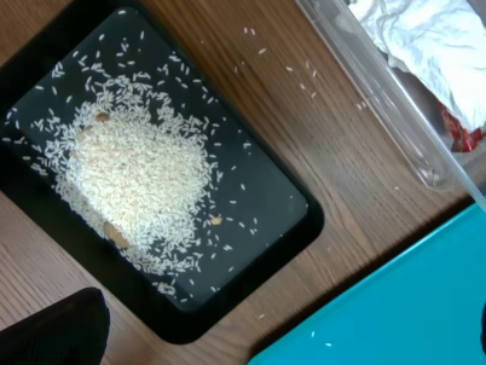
distance from fingertips to the black tray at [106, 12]	33.1 cm
